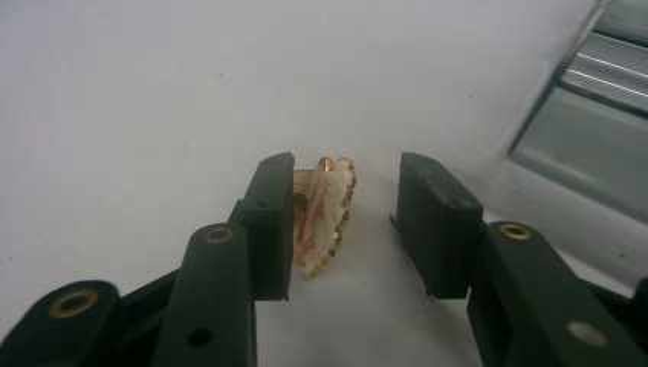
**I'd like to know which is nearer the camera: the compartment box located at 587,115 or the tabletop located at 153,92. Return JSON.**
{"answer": "compartment box"}

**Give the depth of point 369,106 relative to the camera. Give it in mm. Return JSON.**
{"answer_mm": 127}

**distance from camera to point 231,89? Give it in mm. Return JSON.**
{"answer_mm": 142}

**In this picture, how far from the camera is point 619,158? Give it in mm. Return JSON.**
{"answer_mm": 103}

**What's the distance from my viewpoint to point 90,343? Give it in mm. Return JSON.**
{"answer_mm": 48}

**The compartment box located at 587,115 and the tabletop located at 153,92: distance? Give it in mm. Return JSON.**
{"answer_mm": 171}

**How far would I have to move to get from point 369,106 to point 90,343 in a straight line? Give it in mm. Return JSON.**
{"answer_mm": 108}

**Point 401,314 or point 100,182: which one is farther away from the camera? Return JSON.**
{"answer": "point 100,182"}

